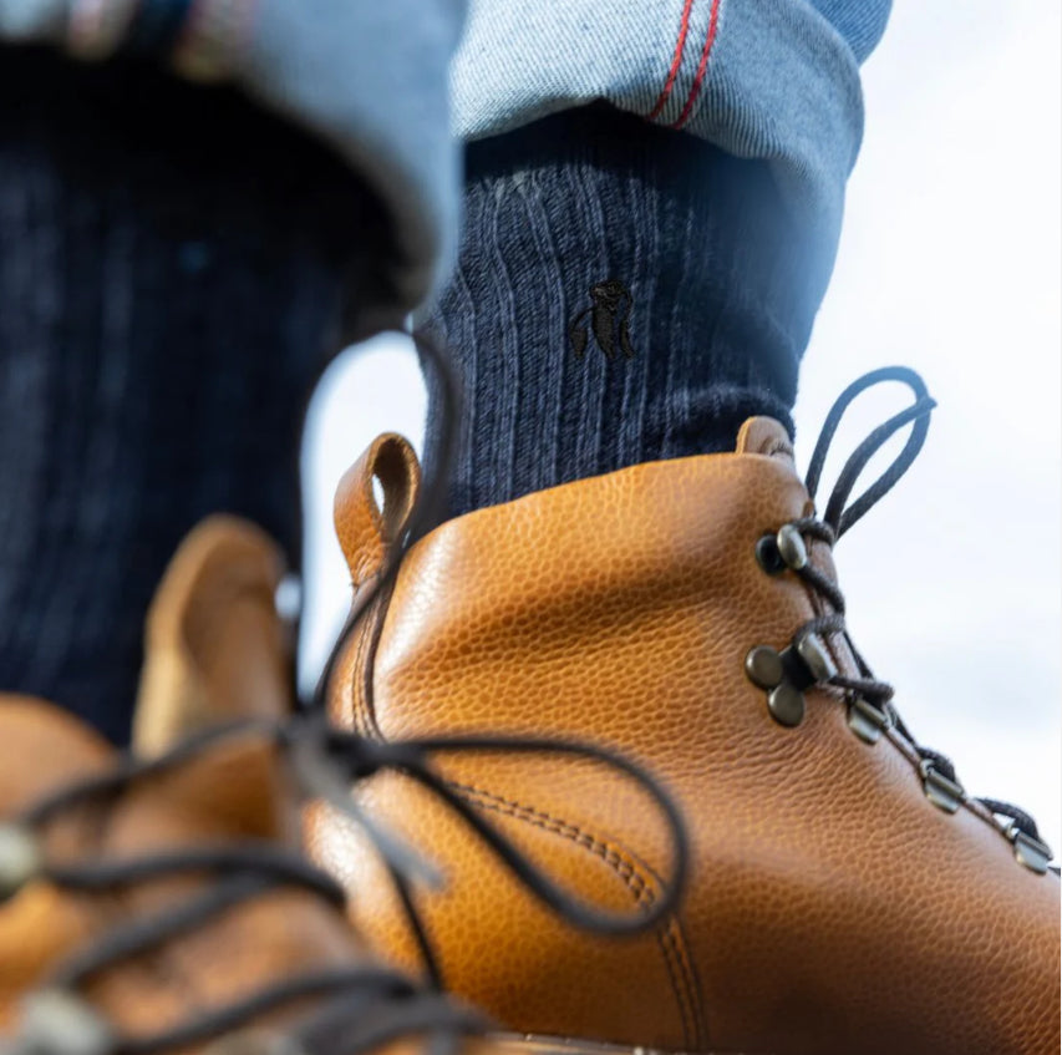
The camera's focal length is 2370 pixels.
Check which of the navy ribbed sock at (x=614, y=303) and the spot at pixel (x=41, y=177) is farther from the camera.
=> the navy ribbed sock at (x=614, y=303)
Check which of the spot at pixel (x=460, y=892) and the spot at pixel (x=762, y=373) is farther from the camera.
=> the spot at pixel (x=762, y=373)
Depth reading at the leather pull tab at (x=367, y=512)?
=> 59.7 cm
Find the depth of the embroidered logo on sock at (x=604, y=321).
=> 63.3 cm
